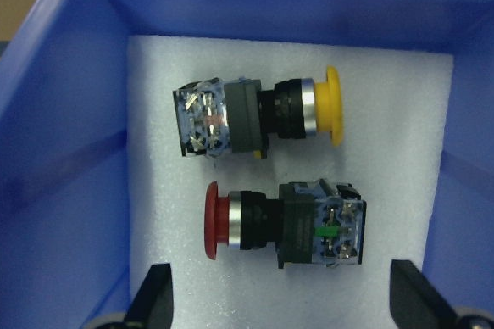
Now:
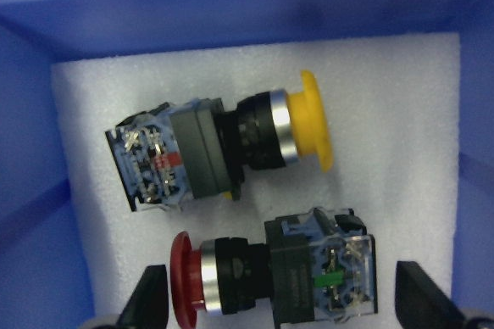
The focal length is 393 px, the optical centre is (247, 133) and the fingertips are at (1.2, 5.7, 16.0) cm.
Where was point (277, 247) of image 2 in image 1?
[289, 200]
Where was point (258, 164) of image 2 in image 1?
[285, 133]
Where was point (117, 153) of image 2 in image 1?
[179, 108]
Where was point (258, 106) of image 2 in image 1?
[291, 88]
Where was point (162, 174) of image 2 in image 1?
[210, 129]
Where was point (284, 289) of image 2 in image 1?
[291, 234]
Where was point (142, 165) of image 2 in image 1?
[197, 121]
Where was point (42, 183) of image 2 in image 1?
[107, 129]
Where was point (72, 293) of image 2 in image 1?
[117, 223]
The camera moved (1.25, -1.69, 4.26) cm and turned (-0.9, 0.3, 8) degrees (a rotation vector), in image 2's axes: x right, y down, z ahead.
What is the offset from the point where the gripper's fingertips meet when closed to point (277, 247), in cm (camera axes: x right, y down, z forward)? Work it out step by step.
Match in image 1: (289, 200)
Lens distortion: small
With the camera's turn undone = (289, 200) rotated by (0.9, -0.3, -8) degrees = (295, 187)
Parallax in y = 187 - 247 = -60 px
Pixels from centre = 187 - 133 = 54 px
Depth = (focal length × move down - pixels from centre × move ahead) / parallax = (393 × (-1.69) - 54 × 4.26) / (-60) = (-664.17 - 230.04) / (-60) = -894.21 / (-60) = 14.9 cm
Right of the camera = (x - centre x) × depth / focal length = (277 - 247) × 14.9 / 393 = 1.1 cm
Down from the camera = (y - centre y) × depth / focal length = (247 - 133) × 14.9 / 393 = 4.3 cm
From the fingertips = (right, down, depth) - fingertips = (1.1, 4.3, 14.9) - (1.2, 5.7, 16.0) = (-0.1, -1.4, -1.1) cm
Between the fingers? maybe
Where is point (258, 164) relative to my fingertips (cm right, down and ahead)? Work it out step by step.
Match in image 1: (285, 133)
Lens distortion: small
With the camera's turn undone = (285, 133) rotated by (0.9, -0.3, -8) degrees = (282, 122)
Parallax in y = 122 - 164 = -42 px
Pixels from centre = 122 - 133 = -11 px
Depth = (focal length × move down - pixels from centre × move ahead) / parallax = (393 × (-1.69) - (-11) × 4.26) / (-42) = (-664.17 - (-46.86)) / (-42) = -617.31 / (-42) = 14.7 cm
Right of the camera = (x - centre x) × depth / focal length = (258 - 247) × 14.7 / 393 = 0.4 cm
Down from the camera = (y - centre y) × depth / focal length = (164 - 133) × 14.7 / 393 = 1.2 cm
From the fingertips = (right, down, depth) - fingertips = (0.4, 1.2, 14.7) - (1.2, 5.7, 16.0) = (-0.8, -4.5, -1.3) cm
Between the fingers? no
